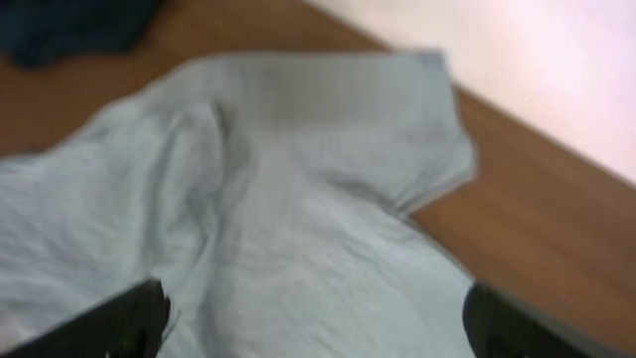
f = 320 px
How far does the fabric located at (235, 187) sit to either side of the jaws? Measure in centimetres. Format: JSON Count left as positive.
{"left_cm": 7.9}
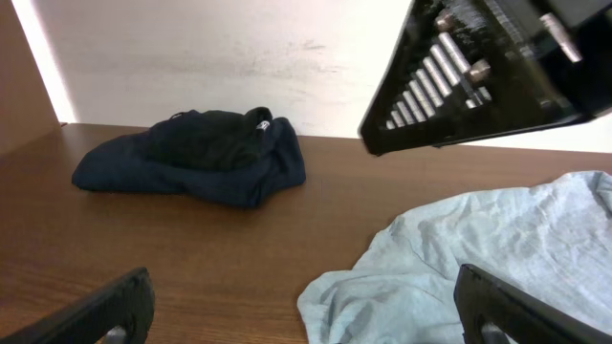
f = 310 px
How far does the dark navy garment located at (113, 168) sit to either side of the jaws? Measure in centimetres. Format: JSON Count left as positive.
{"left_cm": 25.8}
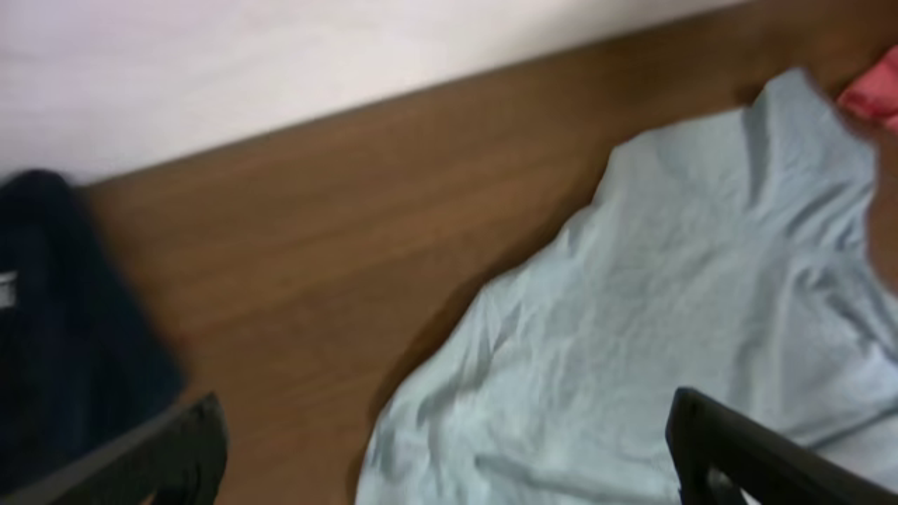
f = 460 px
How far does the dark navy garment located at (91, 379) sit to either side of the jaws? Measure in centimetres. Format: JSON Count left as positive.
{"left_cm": 24.8}
